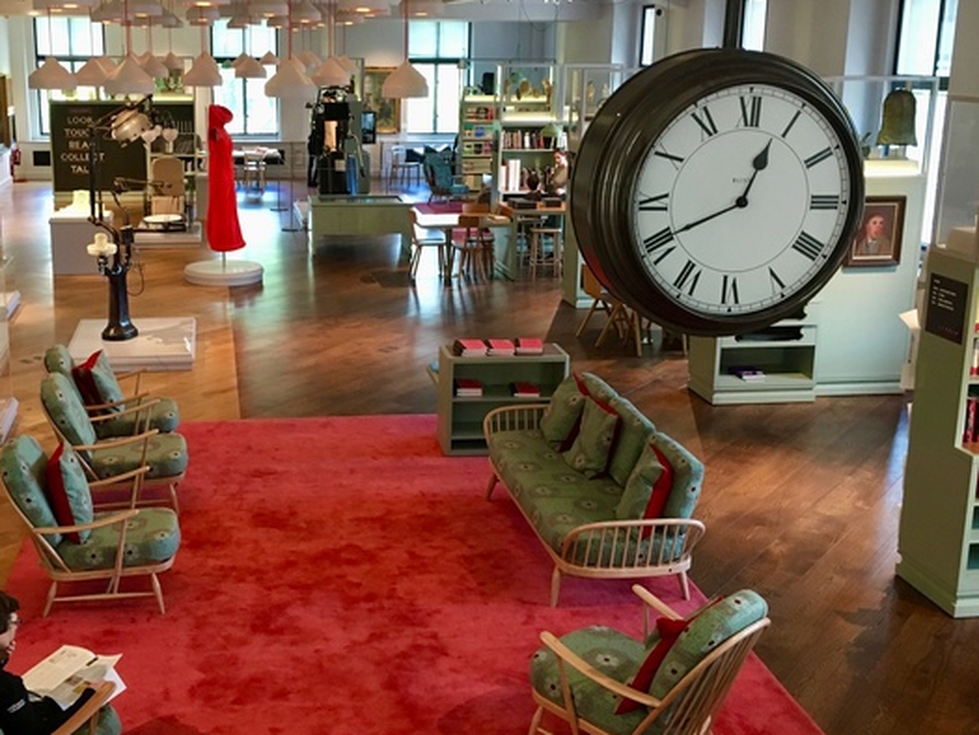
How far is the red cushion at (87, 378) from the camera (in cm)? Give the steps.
Edge pixels: (92, 352), (96, 405)
True span ~ 38.2 cm
Apparent span = sqrt((96 - 92)**2 + (405 - 352)**2) = 53 px
Focal length ~ 1140 px
Distance from the camera = focal length * true span / apparent span = 1140 * 38.2 / 53 = 821.7 cm
